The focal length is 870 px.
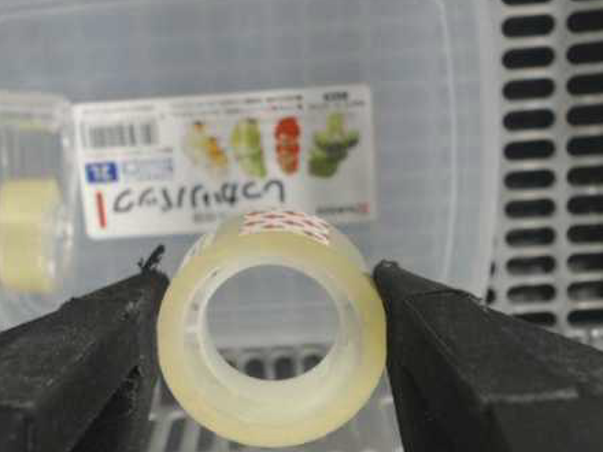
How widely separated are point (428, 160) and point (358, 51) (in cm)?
5.0

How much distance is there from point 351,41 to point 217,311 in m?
0.12

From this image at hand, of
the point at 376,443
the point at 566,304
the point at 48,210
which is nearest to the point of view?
the point at 48,210

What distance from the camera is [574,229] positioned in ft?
1.42

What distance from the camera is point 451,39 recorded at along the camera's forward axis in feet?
1.09

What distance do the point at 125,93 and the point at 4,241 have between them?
0.07 m

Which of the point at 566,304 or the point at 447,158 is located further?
the point at 566,304

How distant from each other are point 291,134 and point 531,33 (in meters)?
0.14

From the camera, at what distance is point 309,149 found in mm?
341

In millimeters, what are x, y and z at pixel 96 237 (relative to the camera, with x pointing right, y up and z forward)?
(-82, -5, 348)

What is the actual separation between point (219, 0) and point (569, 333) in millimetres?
242

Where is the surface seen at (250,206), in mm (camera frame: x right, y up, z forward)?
(-20, 8, 345)

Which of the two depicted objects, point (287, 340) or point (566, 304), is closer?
point (287, 340)

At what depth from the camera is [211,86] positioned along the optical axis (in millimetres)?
335

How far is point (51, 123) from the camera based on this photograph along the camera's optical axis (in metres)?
0.30

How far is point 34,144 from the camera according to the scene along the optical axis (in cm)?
30.9

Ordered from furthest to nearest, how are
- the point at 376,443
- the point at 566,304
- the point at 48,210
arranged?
the point at 566,304 > the point at 376,443 > the point at 48,210

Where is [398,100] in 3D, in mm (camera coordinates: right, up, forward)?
(37, 48, 337)

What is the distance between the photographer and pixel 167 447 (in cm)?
38.7

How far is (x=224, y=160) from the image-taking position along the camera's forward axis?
1.120ft

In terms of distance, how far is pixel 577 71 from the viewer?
1.340 ft
